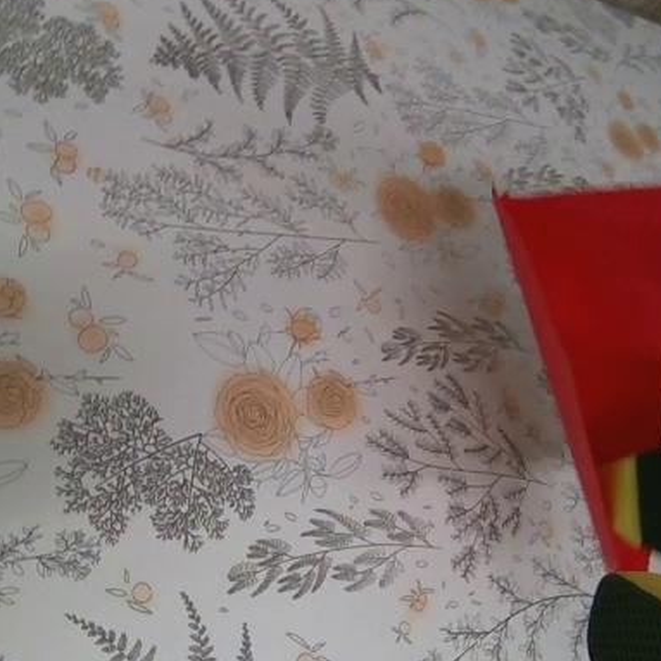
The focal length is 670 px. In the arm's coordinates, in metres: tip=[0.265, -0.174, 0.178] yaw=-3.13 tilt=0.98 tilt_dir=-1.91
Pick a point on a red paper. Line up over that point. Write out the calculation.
Red paper: pixel (594, 252)
Spot straight below the gripper: (38, 652)
Offset right in the image ≈ 0.190 m
Offset up in the image ≈ 0.152 m
Image right, in the arm's axes = (cos(yaw), sin(yaw)) = (cos(-3.13), sin(-3.13)) = (-1.000, -0.012)
Image up, in the arm's axes = (-sin(yaw), cos(yaw)) = (0.012, -1.000)
Move = offset right × image right + offset up × image up = 0.190 × (-1.000, -0.012) + 0.152 × (0.012, -1.000) = (-0.188, -0.154) m
New position = tip + move = (0.265, -0.174) + (-0.188, -0.154) = (0.077, -0.328) m
Length of the move = √((-0.188)² + (-0.154)²) = 0.243 m
Lined up before the move (within 0.02 m)? 0.243 ≥ 0.02, so no
